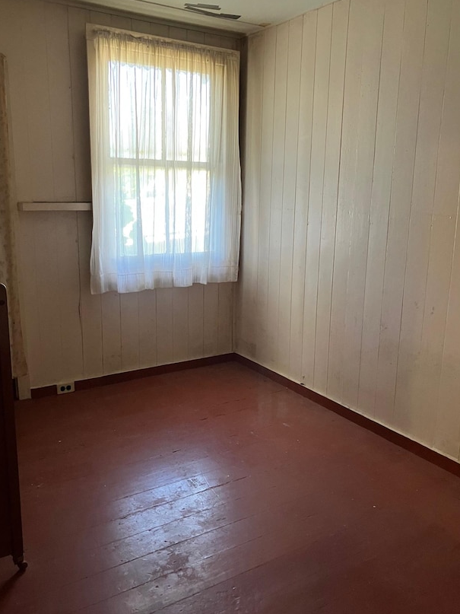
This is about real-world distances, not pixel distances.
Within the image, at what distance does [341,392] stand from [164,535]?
1554mm

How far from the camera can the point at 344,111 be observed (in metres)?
3.08

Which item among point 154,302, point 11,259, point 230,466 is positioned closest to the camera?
point 230,466

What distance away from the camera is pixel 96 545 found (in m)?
2.11

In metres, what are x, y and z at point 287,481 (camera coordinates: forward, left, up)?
(2.59, -0.28, -0.85)

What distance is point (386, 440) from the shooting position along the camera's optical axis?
119 inches

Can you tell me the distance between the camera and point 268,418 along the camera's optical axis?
327 cm

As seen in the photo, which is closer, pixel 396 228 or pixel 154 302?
pixel 396 228

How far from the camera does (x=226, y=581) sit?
1934mm

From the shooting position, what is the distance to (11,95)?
3141mm

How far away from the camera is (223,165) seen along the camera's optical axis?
380 cm

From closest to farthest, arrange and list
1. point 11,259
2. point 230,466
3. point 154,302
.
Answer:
point 230,466, point 11,259, point 154,302

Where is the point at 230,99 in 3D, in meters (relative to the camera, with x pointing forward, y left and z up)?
(3.73, -0.01, 1.48)

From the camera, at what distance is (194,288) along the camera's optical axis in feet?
13.3

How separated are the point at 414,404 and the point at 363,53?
196 centimetres

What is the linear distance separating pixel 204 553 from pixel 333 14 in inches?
116

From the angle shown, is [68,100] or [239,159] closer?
[68,100]

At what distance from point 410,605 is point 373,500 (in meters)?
0.62

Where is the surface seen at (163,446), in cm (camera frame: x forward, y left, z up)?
(292, 37, -77)

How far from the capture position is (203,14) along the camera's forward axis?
10.9ft

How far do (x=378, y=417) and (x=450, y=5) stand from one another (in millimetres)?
2160

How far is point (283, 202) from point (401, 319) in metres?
1.22
